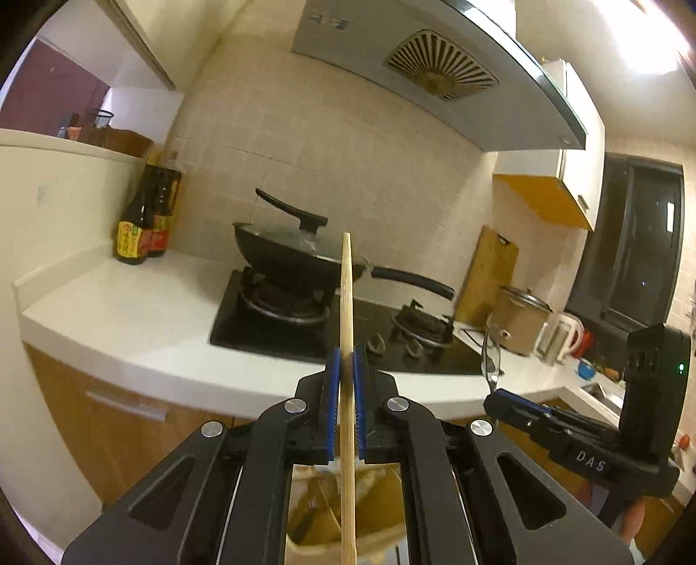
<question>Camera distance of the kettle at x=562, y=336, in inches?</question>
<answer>34.6 in</answer>
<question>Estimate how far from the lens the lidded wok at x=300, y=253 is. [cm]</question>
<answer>46.1 cm</answer>
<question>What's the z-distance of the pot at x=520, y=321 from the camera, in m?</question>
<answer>0.894 m</answer>
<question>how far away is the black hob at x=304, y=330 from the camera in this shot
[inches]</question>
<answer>20.8 in</answer>
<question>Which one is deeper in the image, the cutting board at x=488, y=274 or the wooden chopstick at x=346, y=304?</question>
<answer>the cutting board</answer>
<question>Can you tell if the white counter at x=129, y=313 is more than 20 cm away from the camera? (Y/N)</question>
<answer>Y</answer>
